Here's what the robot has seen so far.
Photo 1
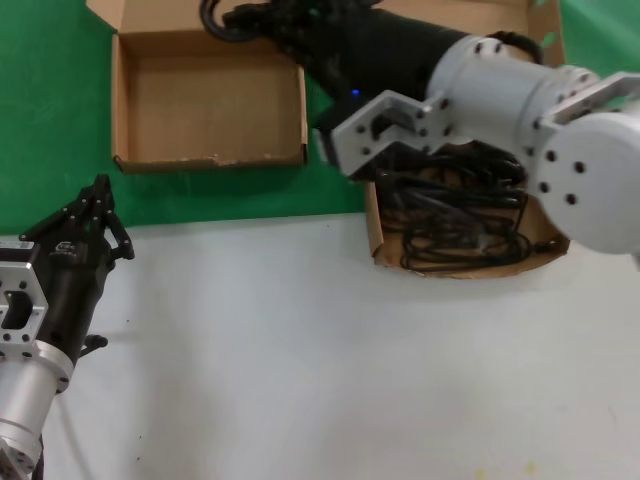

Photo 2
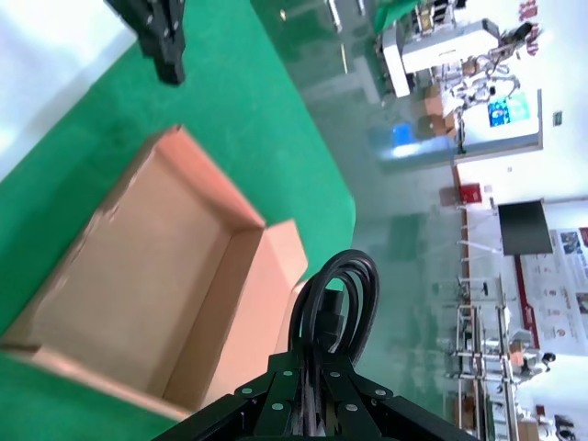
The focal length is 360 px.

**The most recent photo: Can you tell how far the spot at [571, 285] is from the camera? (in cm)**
497 cm

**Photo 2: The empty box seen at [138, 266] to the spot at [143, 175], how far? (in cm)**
10 cm

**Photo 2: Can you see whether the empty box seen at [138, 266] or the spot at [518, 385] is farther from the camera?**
the spot at [518, 385]

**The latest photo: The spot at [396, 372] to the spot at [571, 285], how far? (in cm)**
342 cm

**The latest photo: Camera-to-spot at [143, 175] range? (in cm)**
39 cm

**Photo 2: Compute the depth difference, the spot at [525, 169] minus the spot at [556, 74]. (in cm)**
84 cm

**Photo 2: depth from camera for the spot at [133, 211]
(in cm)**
38 cm

